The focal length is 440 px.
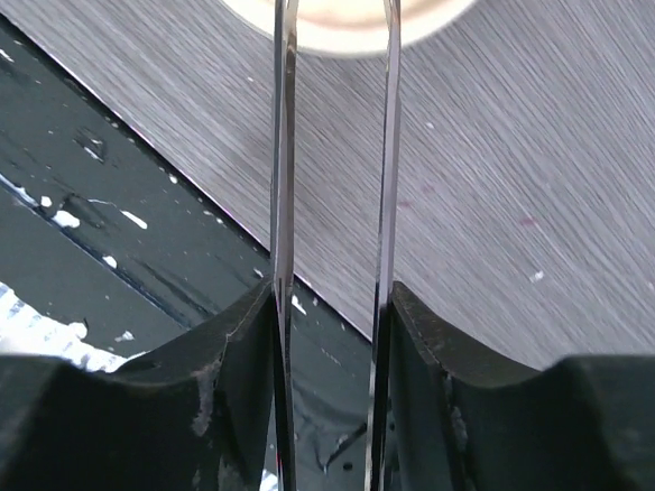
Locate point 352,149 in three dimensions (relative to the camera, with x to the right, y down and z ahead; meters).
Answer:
(0.013, -0.049, 0.224)

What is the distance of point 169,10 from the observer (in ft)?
0.66

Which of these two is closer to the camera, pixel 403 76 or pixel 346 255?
pixel 403 76

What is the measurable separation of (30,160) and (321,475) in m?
0.24

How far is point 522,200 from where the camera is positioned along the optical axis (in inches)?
9.38

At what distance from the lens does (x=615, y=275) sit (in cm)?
25.6

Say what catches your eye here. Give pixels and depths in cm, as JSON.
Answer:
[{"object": "dark rail", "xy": [113, 193], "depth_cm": 22.2}]

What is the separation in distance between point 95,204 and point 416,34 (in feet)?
0.58

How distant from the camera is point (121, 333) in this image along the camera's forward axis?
24.3 centimetres

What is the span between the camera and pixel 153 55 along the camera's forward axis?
0.672ft

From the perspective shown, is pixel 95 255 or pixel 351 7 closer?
pixel 351 7

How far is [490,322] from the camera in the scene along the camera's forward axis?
260mm

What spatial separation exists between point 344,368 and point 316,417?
0.04 metres

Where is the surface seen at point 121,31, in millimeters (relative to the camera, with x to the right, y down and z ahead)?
(-95, -98, 201)

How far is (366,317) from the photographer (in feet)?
0.83

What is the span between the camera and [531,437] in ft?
0.13

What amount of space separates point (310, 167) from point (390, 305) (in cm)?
12.3
